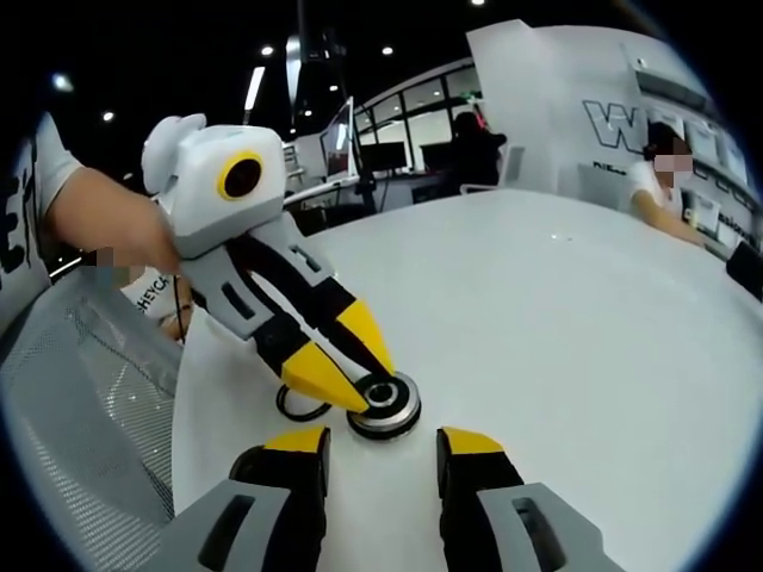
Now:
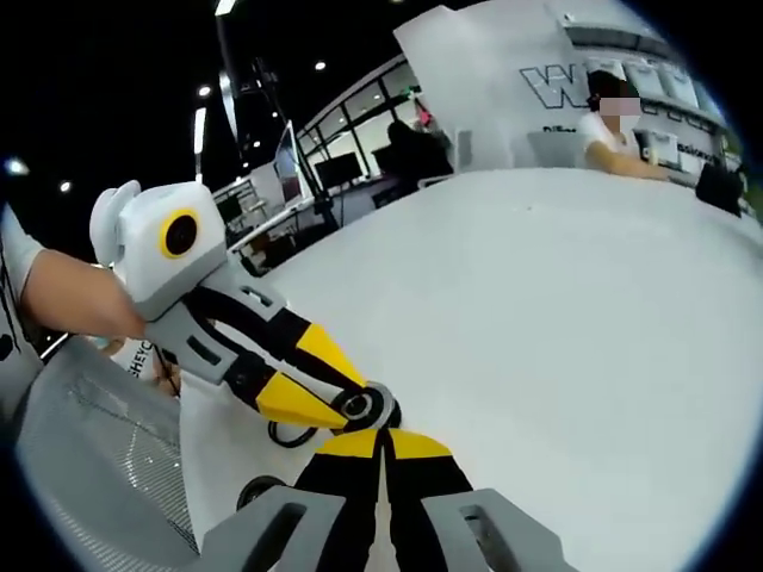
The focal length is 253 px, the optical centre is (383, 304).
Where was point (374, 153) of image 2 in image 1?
[423, 147]
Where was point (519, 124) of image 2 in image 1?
[571, 153]
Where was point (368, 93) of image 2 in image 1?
[429, 88]
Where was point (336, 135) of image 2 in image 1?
[388, 121]
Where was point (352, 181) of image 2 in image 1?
[395, 170]
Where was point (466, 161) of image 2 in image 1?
[513, 177]
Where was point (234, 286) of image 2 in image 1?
[284, 243]
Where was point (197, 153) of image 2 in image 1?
[247, 109]
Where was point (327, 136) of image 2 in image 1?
[379, 121]
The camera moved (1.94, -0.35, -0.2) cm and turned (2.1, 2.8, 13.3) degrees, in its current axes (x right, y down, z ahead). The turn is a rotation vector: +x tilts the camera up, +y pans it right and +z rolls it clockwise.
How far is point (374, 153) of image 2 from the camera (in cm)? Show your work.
In image 1: (423, 147)
Lens distortion: too large to triangulate
Estimated depth ≈ 294.8 cm
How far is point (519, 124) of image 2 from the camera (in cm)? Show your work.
In image 1: (571, 153)
Lens distortion: too large to triangulate
Estimated depth ≈ 151.3 cm
